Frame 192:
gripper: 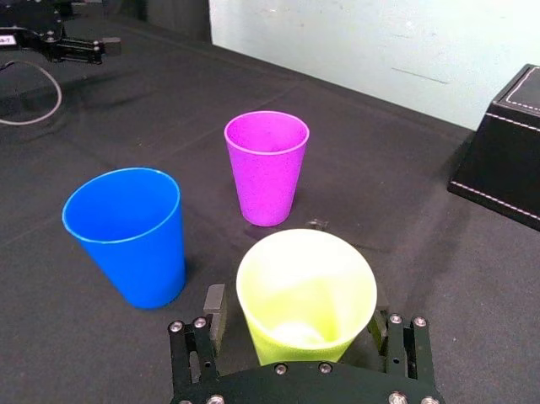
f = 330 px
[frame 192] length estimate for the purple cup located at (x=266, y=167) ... 0.094 meters
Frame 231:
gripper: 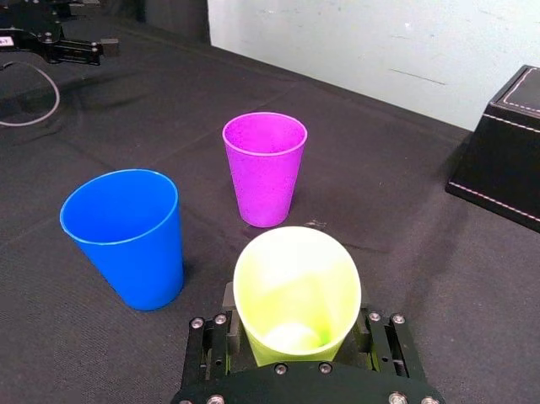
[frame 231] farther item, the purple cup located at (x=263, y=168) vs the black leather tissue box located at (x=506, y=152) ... The black leather tissue box
